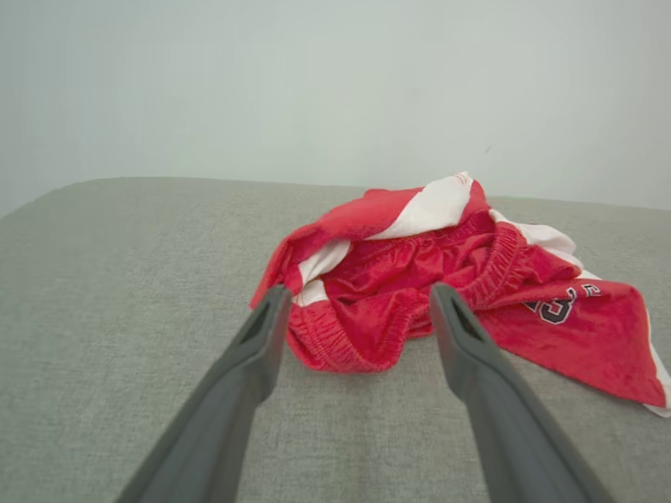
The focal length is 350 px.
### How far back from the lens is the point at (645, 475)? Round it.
16 cm

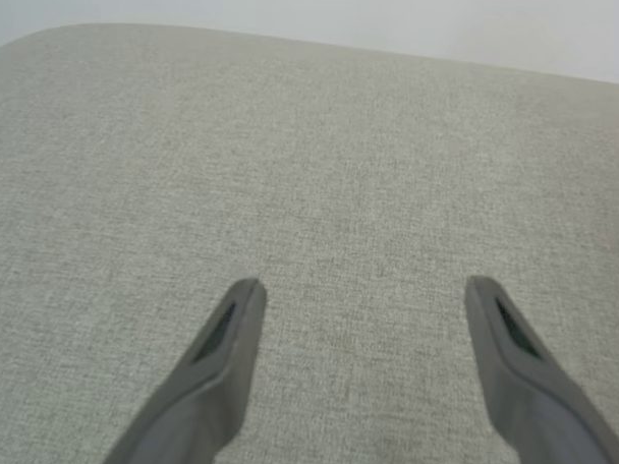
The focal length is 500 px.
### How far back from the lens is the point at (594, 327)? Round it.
18 cm

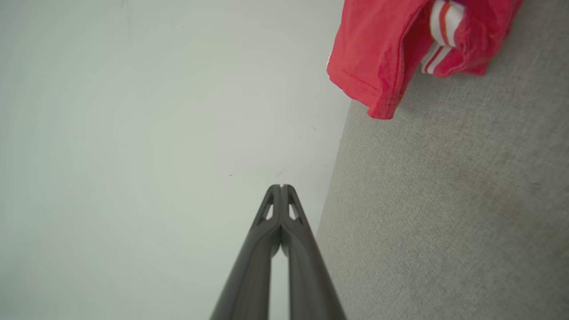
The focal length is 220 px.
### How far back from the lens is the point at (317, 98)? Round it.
51 cm

